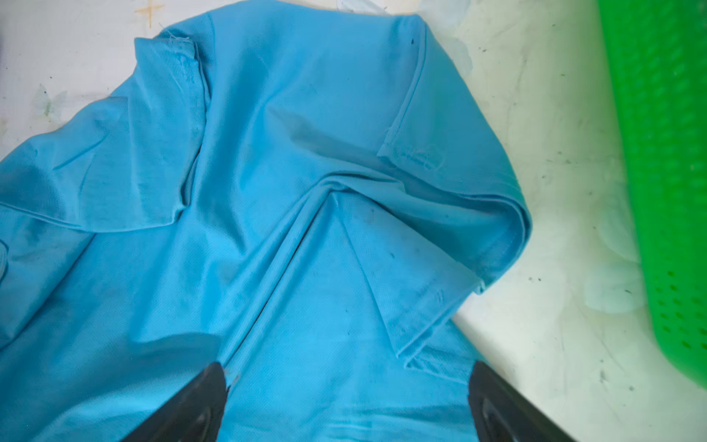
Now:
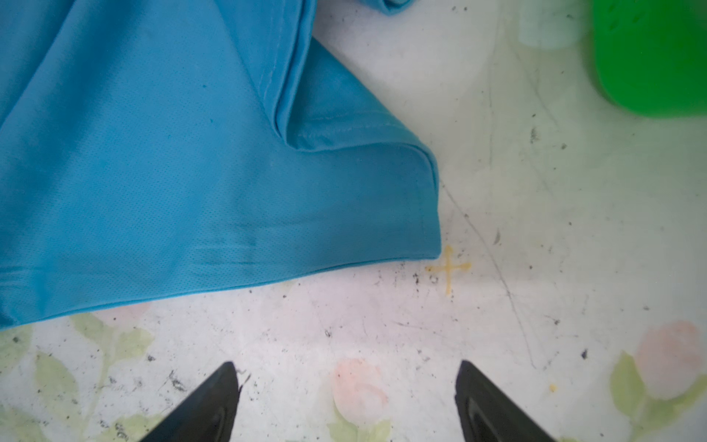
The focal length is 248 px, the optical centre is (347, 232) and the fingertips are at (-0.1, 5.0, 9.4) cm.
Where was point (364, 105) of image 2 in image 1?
[463, 352]
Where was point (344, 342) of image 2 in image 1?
out of view
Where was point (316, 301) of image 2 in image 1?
out of view
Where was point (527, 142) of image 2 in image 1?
[597, 381]
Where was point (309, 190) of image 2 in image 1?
[415, 393]
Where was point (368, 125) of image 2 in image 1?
[466, 371]
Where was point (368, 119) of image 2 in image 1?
[466, 367]
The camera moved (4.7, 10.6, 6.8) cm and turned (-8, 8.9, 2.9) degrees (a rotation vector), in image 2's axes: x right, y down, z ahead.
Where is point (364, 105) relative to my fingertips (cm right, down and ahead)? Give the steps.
Match in image 1: (463, 352)
Lens distortion: small, but non-square pixels can throw off triangulation
Depth by eye ≈ 12.6 cm
Right of the camera ≈ 0.9 cm
Down from the camera ≈ -6.1 cm
Offset = (right, down, depth) - fingertips = (0.9, -6.1, 12.6) - (-0.1, 5.0, 9.4) = (1.0, -11.1, 3.2) cm
Between the fingers? no
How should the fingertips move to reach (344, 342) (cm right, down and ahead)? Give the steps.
Match in image 1: out of view, so can't triangulate
Depth by eye ≈ 15.0 cm
Right of the camera ≈ -0.2 cm
Down from the camera ≈ 6.2 cm
Offset = (right, down, depth) - fingertips = (-0.2, 6.2, 15.0) - (-0.1, 5.0, 9.4) = (-0.1, 1.2, 5.6) cm
Between the fingers? no
